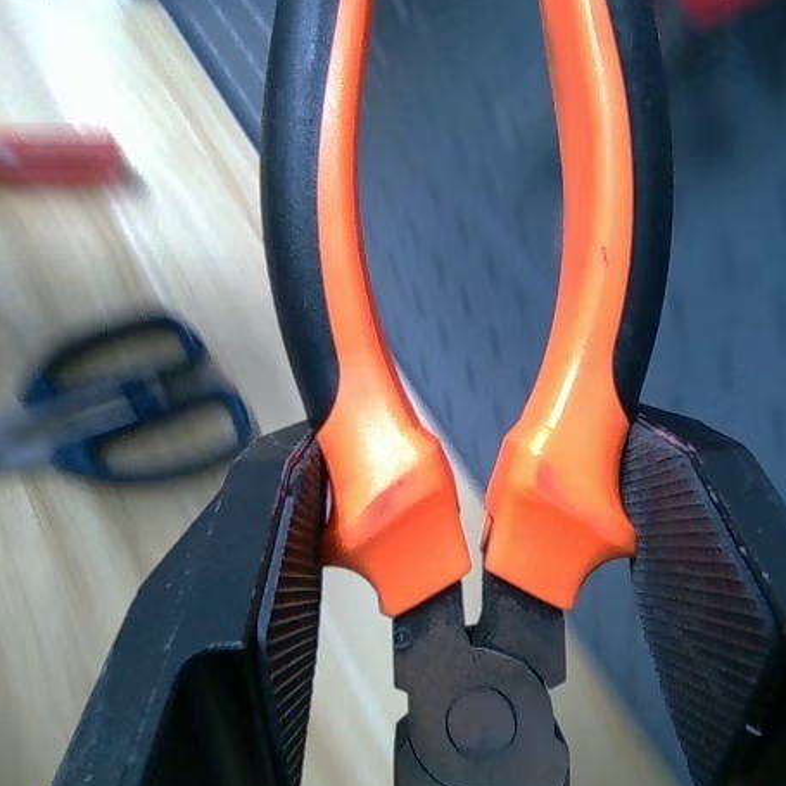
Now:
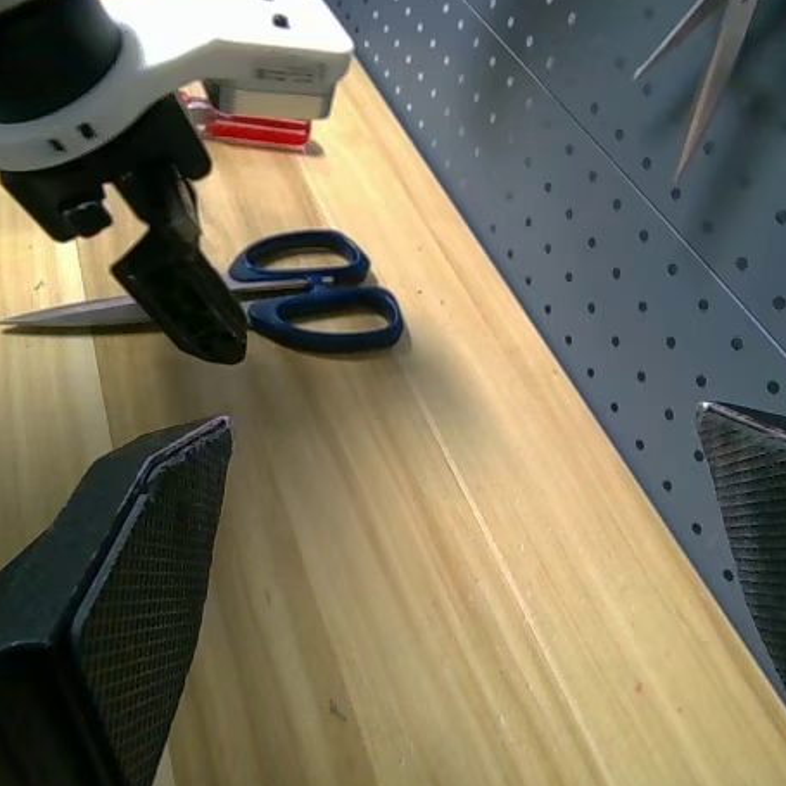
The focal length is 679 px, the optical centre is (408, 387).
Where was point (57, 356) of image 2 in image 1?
out of view
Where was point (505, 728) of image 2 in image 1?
out of view
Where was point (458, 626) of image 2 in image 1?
out of view
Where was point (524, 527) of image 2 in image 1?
hidden
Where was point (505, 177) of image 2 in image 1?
[361, 204]
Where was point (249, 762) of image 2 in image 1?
out of view
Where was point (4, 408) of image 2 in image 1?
out of view
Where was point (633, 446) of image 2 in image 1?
hidden
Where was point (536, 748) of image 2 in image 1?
out of view
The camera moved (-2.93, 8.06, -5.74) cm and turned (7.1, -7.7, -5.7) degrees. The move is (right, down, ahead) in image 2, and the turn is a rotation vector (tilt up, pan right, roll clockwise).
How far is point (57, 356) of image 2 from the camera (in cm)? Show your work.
Same point in image 1: out of view, so can't triangulate
Estimated depth ~ 27.4 cm
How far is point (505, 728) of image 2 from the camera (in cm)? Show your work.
Same point in image 1: out of view, so can't triangulate
Estimated depth ~ 23.7 cm
